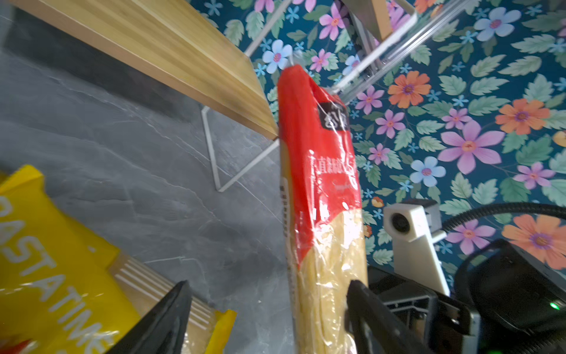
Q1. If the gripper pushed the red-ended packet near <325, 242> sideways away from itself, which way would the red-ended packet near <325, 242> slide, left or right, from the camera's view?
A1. Right

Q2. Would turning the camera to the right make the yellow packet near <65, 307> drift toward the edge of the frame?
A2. Yes

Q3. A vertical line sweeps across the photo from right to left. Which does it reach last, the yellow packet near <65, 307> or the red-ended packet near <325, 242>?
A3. The yellow packet

